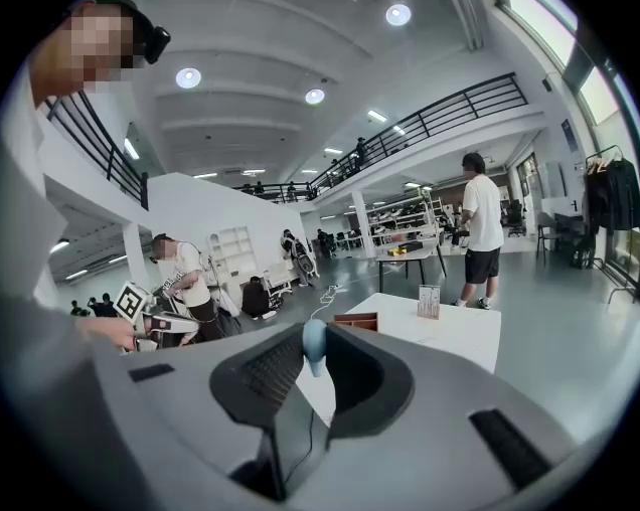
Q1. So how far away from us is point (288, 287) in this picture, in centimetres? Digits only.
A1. 377.4

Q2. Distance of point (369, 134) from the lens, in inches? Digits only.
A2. 220.7

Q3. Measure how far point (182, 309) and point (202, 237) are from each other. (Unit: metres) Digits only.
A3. 1.791

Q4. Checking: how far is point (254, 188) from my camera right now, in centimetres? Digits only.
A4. 553.0

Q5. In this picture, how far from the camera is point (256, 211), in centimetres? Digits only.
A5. 384.6

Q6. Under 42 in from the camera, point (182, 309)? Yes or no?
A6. no

